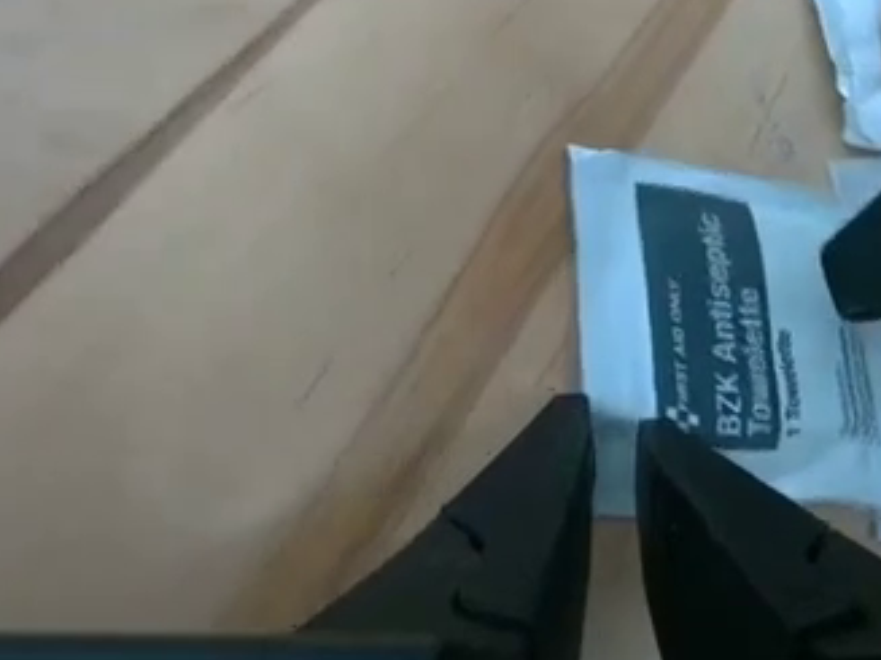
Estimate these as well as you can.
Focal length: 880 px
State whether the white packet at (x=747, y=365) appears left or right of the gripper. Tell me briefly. Right, that's it.
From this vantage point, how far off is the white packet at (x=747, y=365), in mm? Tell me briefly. Depth: 114 millimeters.
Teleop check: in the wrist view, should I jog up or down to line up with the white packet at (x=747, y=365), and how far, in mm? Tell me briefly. Moving 9 millimeters up aligns it.
